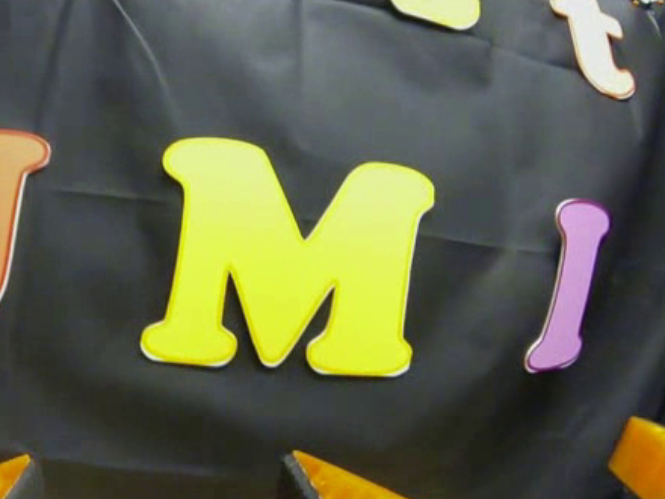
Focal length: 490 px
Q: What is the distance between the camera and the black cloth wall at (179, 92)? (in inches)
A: Approx. 20.1 inches.
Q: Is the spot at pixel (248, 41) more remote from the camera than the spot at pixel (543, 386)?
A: No.
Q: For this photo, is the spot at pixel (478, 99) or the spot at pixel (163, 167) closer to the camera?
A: The spot at pixel (163, 167).
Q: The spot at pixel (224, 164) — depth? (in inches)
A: Approx. 20.4 inches.
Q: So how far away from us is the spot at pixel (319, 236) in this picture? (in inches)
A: Approx. 21.8 inches.
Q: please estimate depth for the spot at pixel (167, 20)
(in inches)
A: Approx. 20.1 inches.
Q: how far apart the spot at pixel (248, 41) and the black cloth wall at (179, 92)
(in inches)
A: Approx. 4.8 inches.
